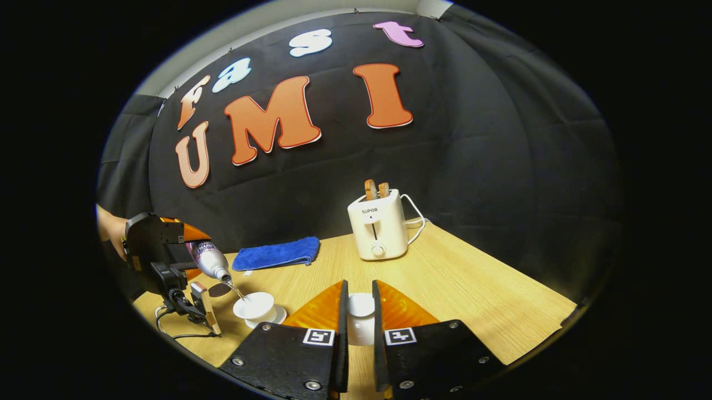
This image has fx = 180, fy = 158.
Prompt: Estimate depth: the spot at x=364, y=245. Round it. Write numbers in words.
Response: forty-two centimetres

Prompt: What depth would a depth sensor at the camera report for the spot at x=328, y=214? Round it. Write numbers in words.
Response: sixty-four centimetres

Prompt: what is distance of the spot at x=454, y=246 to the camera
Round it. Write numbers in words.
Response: thirty-seven centimetres

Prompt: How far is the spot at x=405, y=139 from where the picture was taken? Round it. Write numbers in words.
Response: fifty-five centimetres

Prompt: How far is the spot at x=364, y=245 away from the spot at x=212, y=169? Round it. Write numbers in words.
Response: seventy centimetres

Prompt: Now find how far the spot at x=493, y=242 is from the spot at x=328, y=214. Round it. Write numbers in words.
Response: sixty-three centimetres

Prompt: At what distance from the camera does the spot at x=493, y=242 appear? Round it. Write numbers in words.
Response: forty-nine centimetres

